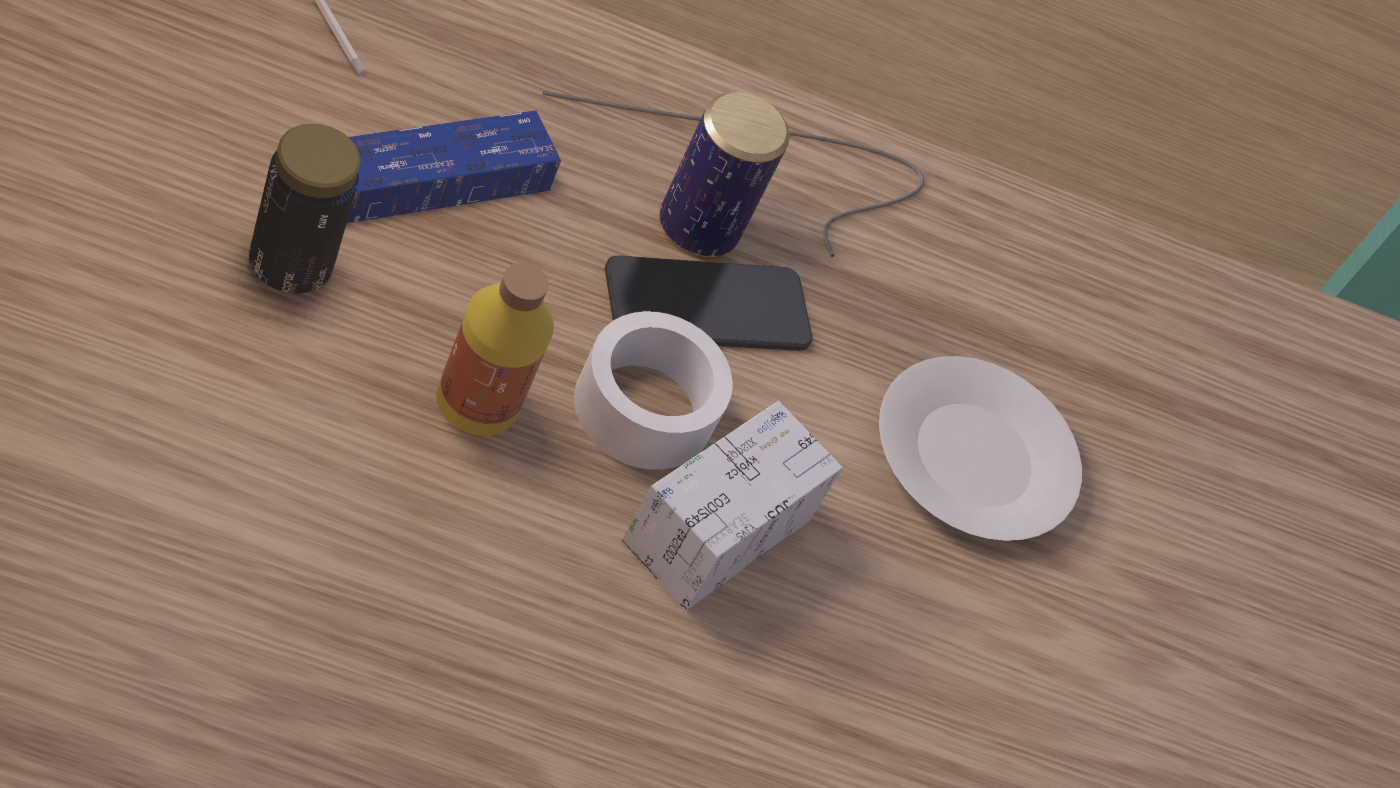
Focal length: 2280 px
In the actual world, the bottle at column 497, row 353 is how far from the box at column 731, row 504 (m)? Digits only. 0.19
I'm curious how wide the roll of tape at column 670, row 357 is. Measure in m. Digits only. 0.10
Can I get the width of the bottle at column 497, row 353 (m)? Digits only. 0.06
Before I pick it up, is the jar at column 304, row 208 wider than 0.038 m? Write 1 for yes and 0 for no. 1
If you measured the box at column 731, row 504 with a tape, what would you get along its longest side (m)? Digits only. 0.15
